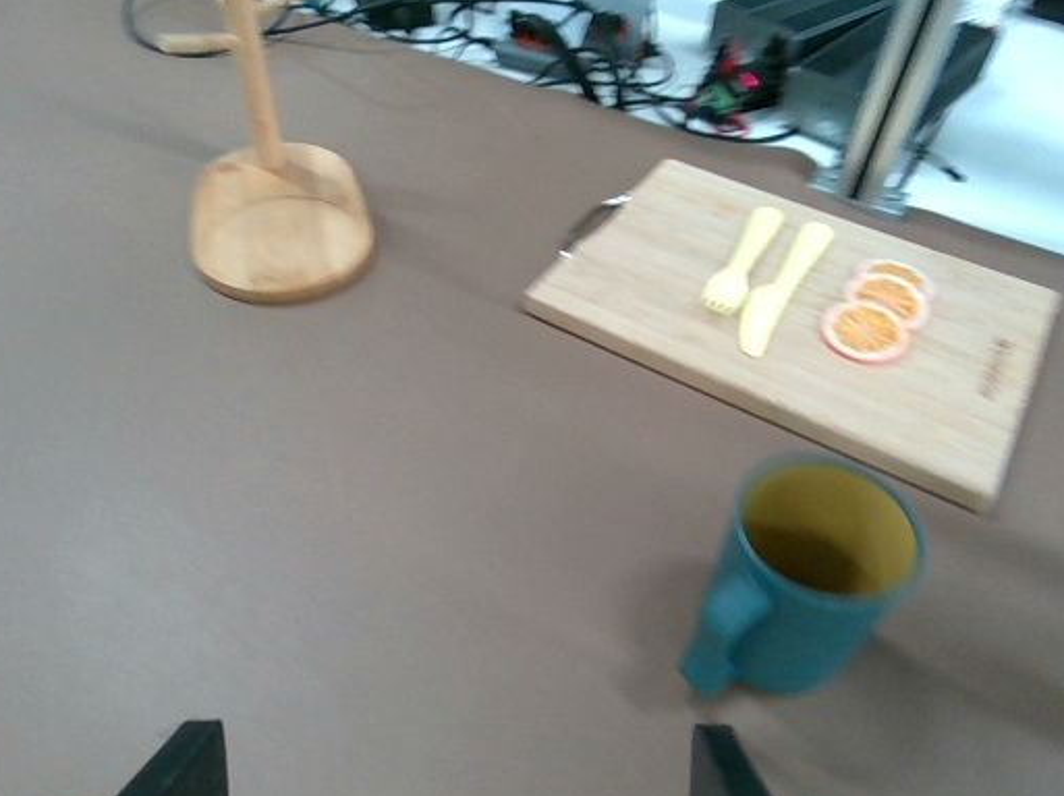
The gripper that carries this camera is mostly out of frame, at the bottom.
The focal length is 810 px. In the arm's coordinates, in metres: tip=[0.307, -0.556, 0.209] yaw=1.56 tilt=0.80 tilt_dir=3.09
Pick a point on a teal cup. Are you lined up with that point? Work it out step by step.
Teal cup: pixel (822, 546)
Going straight down, the gripper lands: below the image
Error right in the image ~ 0.176 m
Error up in the image ~ 0.174 m
Image right, in the arm's axes = (cos(yaw), sin(yaw)) = (cos(1.56), sin(1.56)) = (0.011, 1.000)
Image up, in the arm's axes = (-sin(yaw), cos(yaw)) = (-1.000, 0.011)
Move = error right * image right + error up * image up = 0.176 * (0.011, 1.000) + 0.174 * (-1.000, 0.011) = (-0.172, 0.178) m
Target = tip + move = (0.307, -0.556) + (-0.172, 0.178) = (0.135, -0.378) m
Distance to move = sqrt((-0.172)**2 + 0.178**2) = 0.248 m
Lined up (within 0.02 m)? 0.248 >= 0.02, so no
